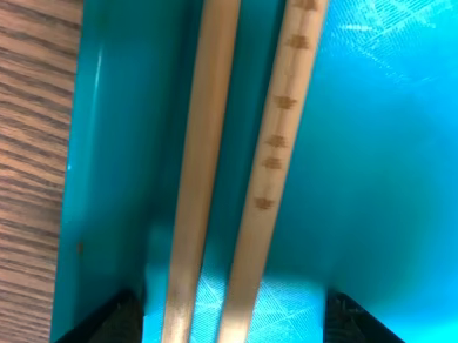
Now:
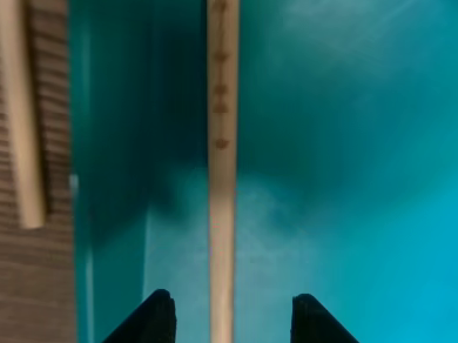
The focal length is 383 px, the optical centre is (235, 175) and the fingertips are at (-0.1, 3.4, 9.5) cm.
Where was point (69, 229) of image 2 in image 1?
[52, 266]
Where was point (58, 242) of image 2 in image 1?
[35, 279]
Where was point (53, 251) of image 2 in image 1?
[28, 289]
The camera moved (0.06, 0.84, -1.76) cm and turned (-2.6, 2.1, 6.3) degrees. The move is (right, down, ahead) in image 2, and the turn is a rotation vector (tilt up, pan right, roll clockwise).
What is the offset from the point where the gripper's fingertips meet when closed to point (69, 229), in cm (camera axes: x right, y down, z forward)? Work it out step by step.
Same point in image 1: (52, 266)
Lens distortion: small
Without the rotation = (52, 266) rotated by (2.6, -2.1, -6.3) degrees = (47, 270)
Parallax in y = 270 - 229 = 41 px
Pixels from centre = 270 - 175 = 95 px
Depth = (focal length × move down - pixels from centre × move ahead) / parallax = (383 × 0.84 - 95 × (-1.76)) / 41 = (321.72 - (-167.2)) / 41 = 488.92 / 41 = 11.9 cm
Right of the camera = (x - centre x) × depth / focal length = (69 - 235) × 11.9 / 383 = -5.2 cm
Down from the camera = (y - centre y) × depth / focal length = (229 - 175) × 11.9 / 383 = 1.7 cm
From the fingertips = (right, down, depth) - fingertips = (-5.2, 1.7, 11.9) - (-0.1, 3.4, 9.5) = (-5.1, -1.7, 2.4) cm
Between the fingers? no
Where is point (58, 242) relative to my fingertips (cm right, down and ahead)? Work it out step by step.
Same point in image 1: (35, 279)
Lens distortion: small
Without the rotation = (35, 279) rotated by (2.6, -2.1, -6.3) degrees = (31, 285)
Parallax in y = 285 - 242 = 43 px
Pixels from centre = 285 - 175 = 110 px
Depth = (focal length × move down - pixels from centre × move ahead) / parallax = (383 × 0.84 - 110 × (-1.76)) / 43 = (321.72 - (-193.6)) / 43 = 515.32 / 43 = 12.0 cm
Right of the camera = (x - centre x) × depth / focal length = (58 - 235) × 12.0 / 383 = -5.5 cm
Down from the camera = (y - centre y) × depth / focal length = (242 - 175) × 12.0 / 383 = 2.1 cm
From the fingertips = (right, down, depth) - fingertips = (-5.5, 2.1, 12.0) - (-0.1, 3.4, 9.5) = (-5.4, -1.3, 2.5) cm
Between the fingers? no
